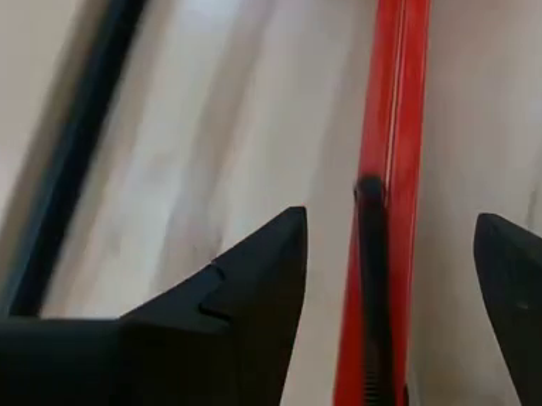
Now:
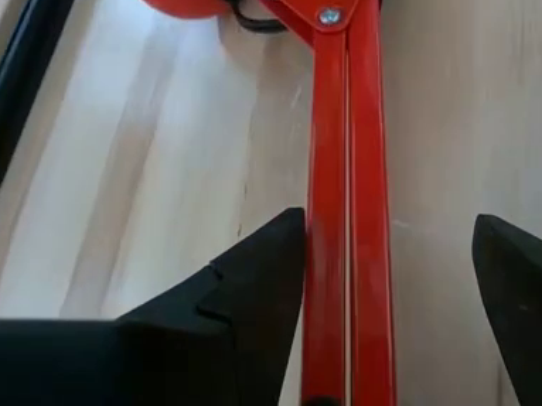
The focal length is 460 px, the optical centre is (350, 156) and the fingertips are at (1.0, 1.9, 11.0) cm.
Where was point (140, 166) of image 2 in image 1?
[242, 86]
